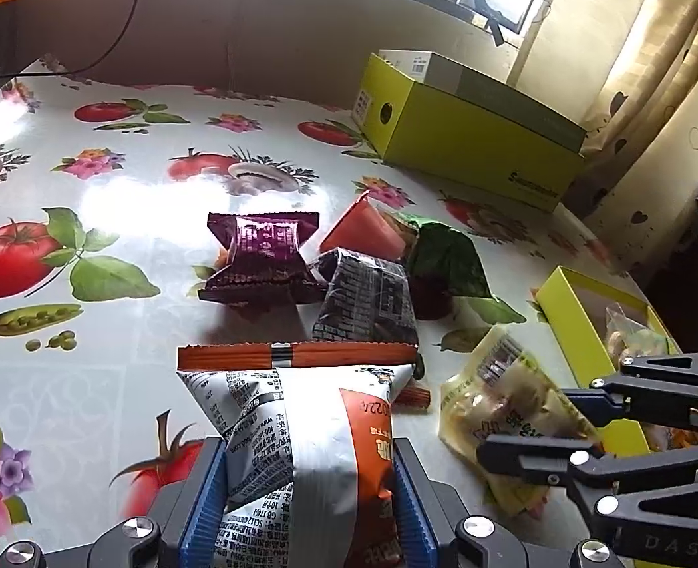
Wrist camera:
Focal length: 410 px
Operator: Which is nearer to the camera, would you say: the point at (267, 355) or the point at (482, 319)?
(A) the point at (267, 355)
(B) the point at (482, 319)
Robot: A
Operator: Which is nearer to the camera, would you say: the point at (556, 351) or the point at (537, 513)?
(A) the point at (537, 513)
(B) the point at (556, 351)
Robot: A
Operator: Which is nearer to the camera, would you say: the point at (329, 467) or the point at (30, 118)?
(A) the point at (329, 467)
(B) the point at (30, 118)
Robot: A
Operator: How far from the camera would you say the point at (263, 196) is?
(A) 53.7 cm
(B) 8.4 cm
(C) 15.6 cm
(D) 28.9 cm
Robot: D
